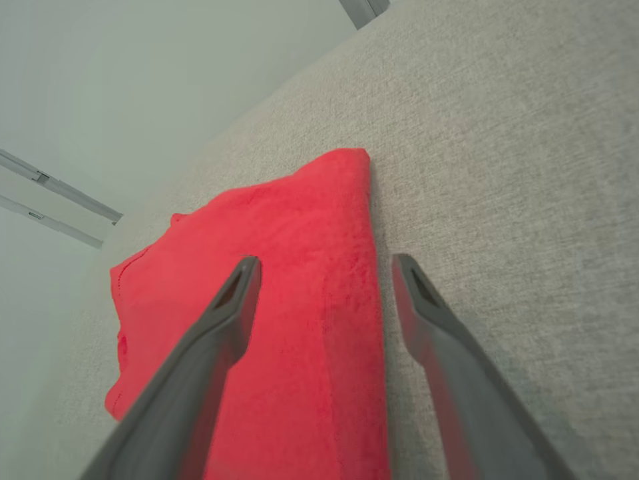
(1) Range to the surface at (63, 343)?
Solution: 44.4 centimeters.
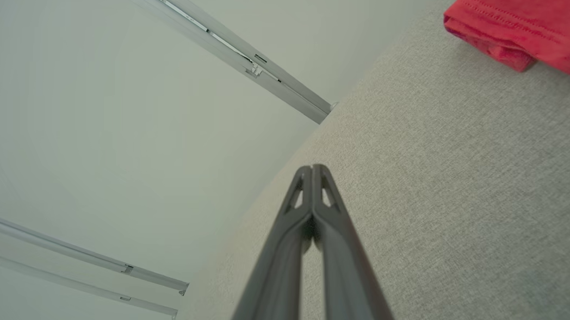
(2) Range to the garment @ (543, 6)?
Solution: 15.1 centimeters.
